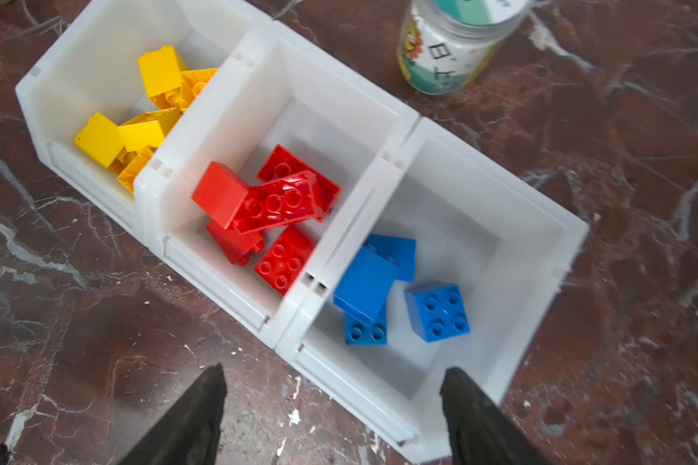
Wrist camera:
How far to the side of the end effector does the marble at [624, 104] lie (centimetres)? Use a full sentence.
The left/right gap between the gripper fingers and the marble at [624, 104] measures 27.1 cm right.
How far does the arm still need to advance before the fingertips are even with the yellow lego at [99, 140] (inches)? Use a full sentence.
The approach depth from the fingertips to the yellow lego at [99, 140] is about 7.3 in.
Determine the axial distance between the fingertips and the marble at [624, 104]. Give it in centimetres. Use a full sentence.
The marble at [624, 104] lies ahead of the gripper tips, along the gripper axis, by 23.5 cm.
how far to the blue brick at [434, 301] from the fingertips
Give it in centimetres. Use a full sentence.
The gap from the gripper tips to the blue brick at [434, 301] is around 14.4 cm.
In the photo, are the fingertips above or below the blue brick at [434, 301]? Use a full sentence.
In the photo, the fingertips are below the blue brick at [434, 301].
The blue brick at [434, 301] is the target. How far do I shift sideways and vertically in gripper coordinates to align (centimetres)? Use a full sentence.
To center the blue brick at [434, 301] on the tool axis, the gripper moves 7.1 cm right and 6.9 cm down.
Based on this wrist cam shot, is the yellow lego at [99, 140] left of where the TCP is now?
Yes
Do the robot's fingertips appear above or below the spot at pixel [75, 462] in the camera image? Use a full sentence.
The robot's fingertips appear above the spot at pixel [75, 462] in the camera image.
